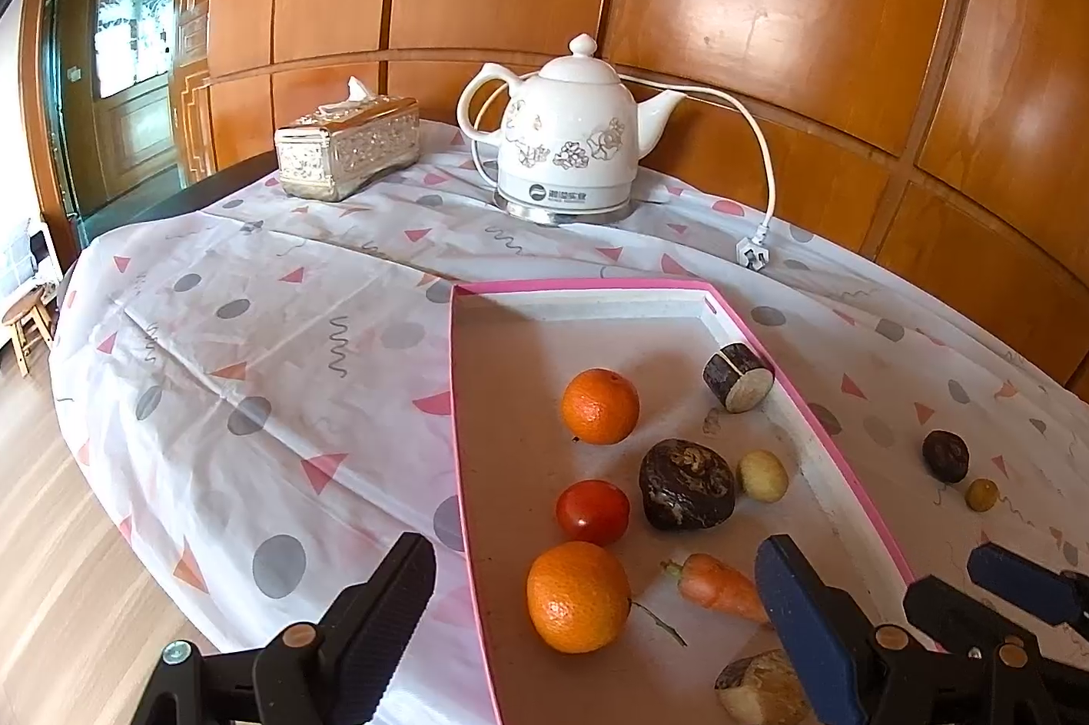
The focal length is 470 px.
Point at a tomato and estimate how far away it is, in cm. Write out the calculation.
Position in the image: (591, 509)
Opposite edges: (556, 502), (628, 519)
Size in pixels = sqrt((628 - 556)^2 + (519 - 502)^2) = 74 px
True size ≈ 3.0 cm
Depth = focal length * true size / size in pixels = 470 * 3.0 / 74 = 19.1 cm
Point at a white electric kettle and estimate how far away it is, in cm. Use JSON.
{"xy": [574, 134], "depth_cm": 38.1}
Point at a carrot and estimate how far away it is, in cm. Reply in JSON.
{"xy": [715, 585], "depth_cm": 17.3}
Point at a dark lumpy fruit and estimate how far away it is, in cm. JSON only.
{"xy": [945, 454], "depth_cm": 26.6}
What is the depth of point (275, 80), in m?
0.62
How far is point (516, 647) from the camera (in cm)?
16.2
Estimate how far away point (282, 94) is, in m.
0.64
